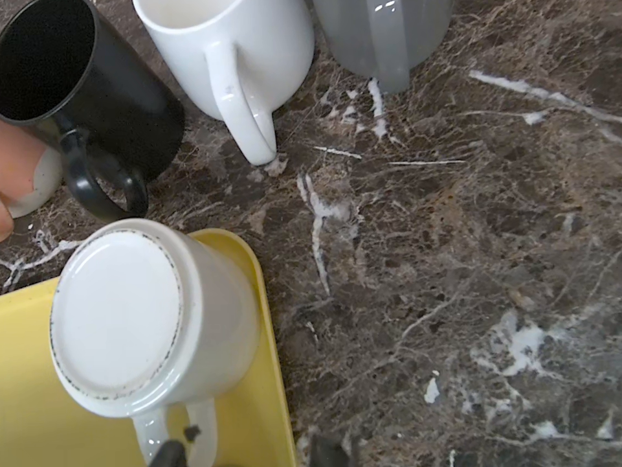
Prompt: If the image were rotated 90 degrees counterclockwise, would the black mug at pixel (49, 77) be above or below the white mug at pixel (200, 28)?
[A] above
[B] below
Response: B

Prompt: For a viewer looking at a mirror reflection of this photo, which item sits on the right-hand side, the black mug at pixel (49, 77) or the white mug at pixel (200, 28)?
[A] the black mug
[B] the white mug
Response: A

